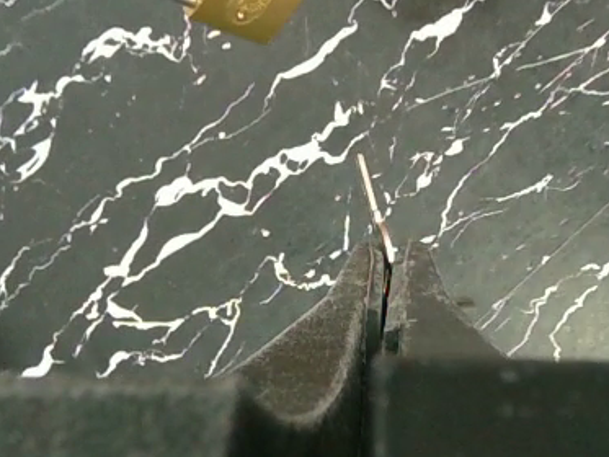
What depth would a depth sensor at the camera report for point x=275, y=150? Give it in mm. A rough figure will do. 369mm
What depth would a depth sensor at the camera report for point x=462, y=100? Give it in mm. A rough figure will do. 342mm
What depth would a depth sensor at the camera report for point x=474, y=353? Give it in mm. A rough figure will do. 82mm
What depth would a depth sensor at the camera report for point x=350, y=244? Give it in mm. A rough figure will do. 341mm
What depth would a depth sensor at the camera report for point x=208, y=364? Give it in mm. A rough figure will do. 350mm
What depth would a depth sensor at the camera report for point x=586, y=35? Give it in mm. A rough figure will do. 328mm
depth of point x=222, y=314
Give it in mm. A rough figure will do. 354mm
